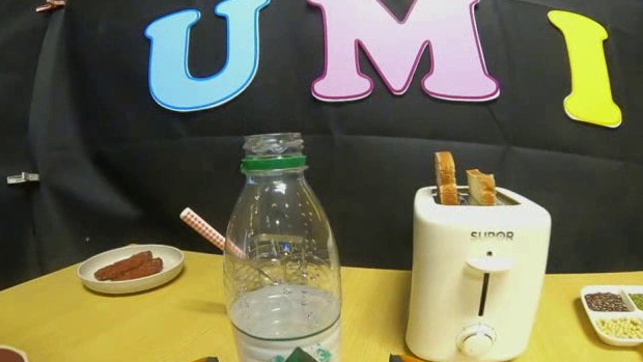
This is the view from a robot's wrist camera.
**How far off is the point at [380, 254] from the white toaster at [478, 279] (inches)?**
about 15.4 inches

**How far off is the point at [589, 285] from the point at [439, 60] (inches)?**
about 19.9 inches

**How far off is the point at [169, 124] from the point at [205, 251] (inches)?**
about 13.8 inches

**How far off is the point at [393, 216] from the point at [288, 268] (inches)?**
about 19.5 inches

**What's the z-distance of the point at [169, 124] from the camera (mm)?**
about 724 millimeters

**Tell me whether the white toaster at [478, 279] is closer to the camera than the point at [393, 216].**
yes

